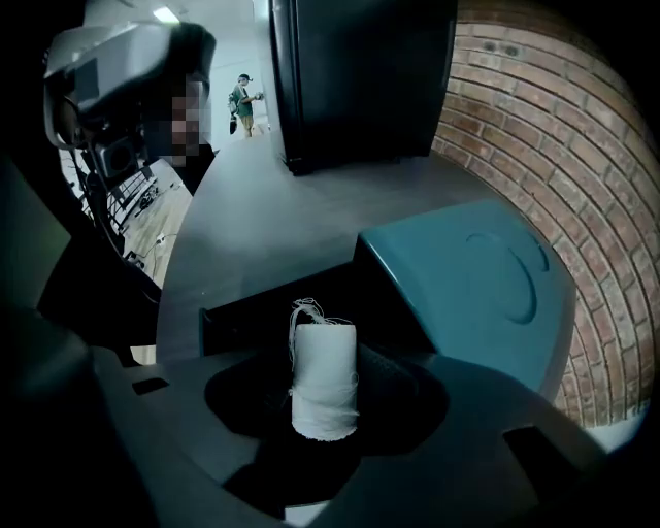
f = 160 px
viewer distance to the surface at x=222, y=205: 25.5cm
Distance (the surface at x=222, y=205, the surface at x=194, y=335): 23.3cm
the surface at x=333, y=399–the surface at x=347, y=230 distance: 17.9cm
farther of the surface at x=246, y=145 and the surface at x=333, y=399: the surface at x=246, y=145
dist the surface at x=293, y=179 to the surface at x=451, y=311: 32.7cm
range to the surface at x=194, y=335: 12.4cm
